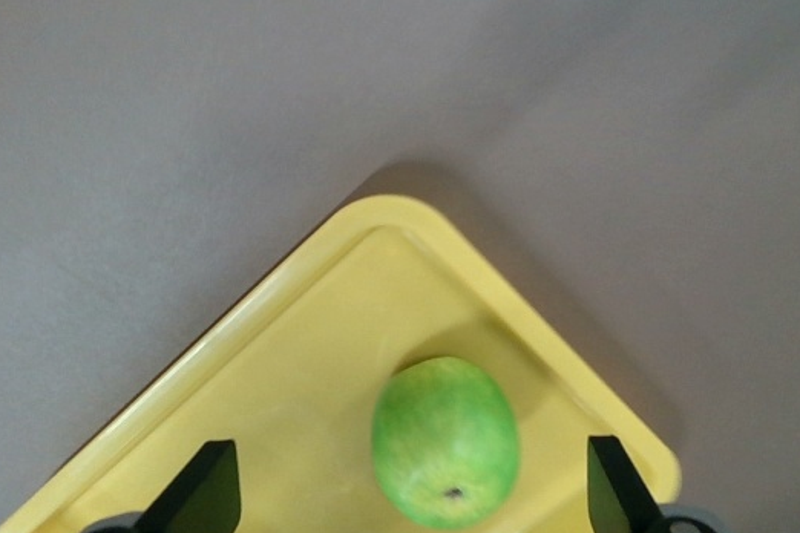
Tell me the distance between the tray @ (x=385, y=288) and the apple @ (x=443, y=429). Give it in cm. 8.2 centimetres
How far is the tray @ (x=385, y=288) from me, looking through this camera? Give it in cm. 32.3 centimetres
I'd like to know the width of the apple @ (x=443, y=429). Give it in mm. 73 millimetres
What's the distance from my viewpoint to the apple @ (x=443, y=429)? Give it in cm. 28.4 centimetres
